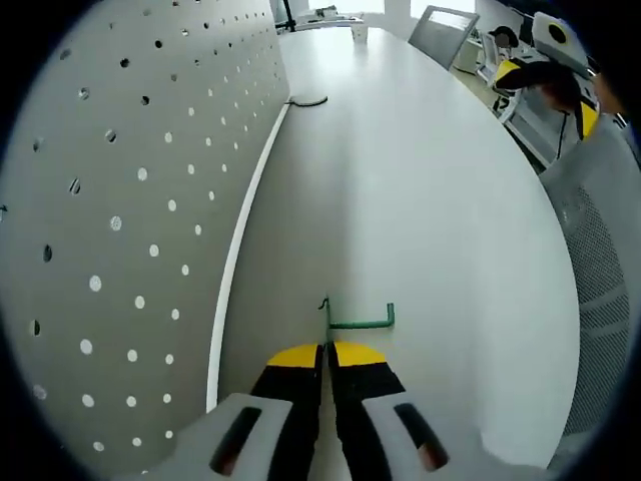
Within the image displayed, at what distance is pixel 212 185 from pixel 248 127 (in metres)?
0.076

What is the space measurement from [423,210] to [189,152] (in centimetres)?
17.1

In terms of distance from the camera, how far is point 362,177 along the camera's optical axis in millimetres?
178

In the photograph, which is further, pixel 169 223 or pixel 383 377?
pixel 169 223

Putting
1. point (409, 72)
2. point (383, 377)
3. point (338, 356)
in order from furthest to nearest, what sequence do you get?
point (409, 72) → point (338, 356) → point (383, 377)

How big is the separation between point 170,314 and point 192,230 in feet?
0.162

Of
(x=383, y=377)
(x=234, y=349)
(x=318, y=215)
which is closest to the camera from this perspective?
(x=383, y=377)

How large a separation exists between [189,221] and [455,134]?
0.945 ft

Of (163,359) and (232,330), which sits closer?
(163,359)

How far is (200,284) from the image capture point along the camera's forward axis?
0.115m

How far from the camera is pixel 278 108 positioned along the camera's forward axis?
227 mm

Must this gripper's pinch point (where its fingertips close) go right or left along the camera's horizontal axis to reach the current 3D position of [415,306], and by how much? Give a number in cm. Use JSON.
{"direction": "right", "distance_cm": 6.3}

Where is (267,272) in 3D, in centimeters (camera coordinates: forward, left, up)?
(14.9, 4.0, -2.0)

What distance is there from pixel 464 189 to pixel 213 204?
0.689 feet

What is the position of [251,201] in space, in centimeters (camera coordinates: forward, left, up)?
(17.8, 6.3, 3.8)

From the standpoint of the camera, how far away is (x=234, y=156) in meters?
0.147

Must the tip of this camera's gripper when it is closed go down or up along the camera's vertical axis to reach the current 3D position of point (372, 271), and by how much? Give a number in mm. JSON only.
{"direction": "up", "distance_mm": 33}

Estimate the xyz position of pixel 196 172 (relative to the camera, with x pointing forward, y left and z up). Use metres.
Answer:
(0.106, 0.076, 0.043)

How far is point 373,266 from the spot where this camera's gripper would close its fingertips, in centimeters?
5.4

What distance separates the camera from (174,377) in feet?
0.256

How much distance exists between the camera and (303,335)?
126mm

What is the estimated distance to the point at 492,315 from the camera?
11.2 cm

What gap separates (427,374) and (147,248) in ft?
0.560

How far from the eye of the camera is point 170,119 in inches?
2.92

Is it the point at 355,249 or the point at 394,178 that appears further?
the point at 394,178

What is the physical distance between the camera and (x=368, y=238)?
0.151 meters

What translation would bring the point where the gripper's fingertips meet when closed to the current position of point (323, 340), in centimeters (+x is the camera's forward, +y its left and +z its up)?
(0.0, -0.2, -1.0)
